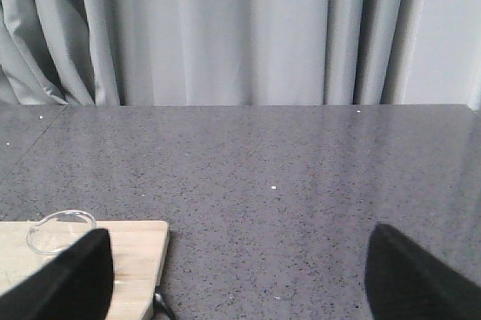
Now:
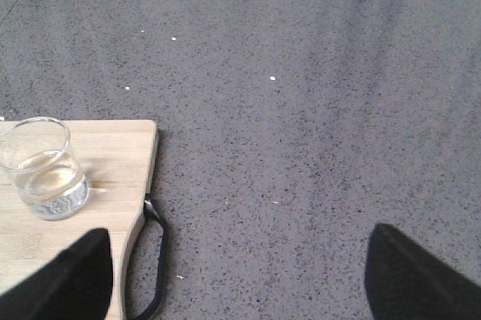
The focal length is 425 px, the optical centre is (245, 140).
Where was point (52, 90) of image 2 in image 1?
[76, 196]
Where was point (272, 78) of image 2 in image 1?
[273, 187]
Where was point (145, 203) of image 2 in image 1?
[155, 295]
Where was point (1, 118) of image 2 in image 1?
[28, 220]
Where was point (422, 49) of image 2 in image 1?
[407, 165]
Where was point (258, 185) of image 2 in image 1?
[261, 281]
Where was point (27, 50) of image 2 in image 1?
[56, 164]
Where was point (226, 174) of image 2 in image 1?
[231, 271]
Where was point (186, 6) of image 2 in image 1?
[198, 129]
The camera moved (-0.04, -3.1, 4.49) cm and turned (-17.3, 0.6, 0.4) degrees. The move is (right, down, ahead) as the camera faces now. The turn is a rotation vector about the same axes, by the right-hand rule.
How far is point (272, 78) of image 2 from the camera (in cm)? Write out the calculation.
Match in image 1: (273, 187)
Lens distortion: small
Corrected for the turn = (273, 187) rotated by (17.3, -0.6, -0.4) degrees = (269, 57)
Parallax in y = 57 - 78 = -21 px
Pixels from centre = 57 - 140 = -83 px
Depth = (focal length · move down - pixels from centre · move ahead) / parallax = (425 · (-3.1) - (-83) · 4.49) / (-21) = (-1317.5 - (-372.67)) / (-21) = -944.83 / (-21) = 45.0 cm
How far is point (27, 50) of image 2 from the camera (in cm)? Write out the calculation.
Match in image 1: (56, 164)
Lens distortion: small
Corrected for the turn = (56, 164) rotated by (17.3, -0.6, -0.4) degrees = (45, 35)
Parallax in x = 45 - 27 = 18 px
Pixels from centre = 45 - 245 = -200 px
Depth = (focal length · move right - pixels from centre · move ahead) / parallax = (425 · (-0.04) - (-200) · 4.49) / 18 = (-17 - (-898)) / 18 = 881 / 18 = 48.9 cm
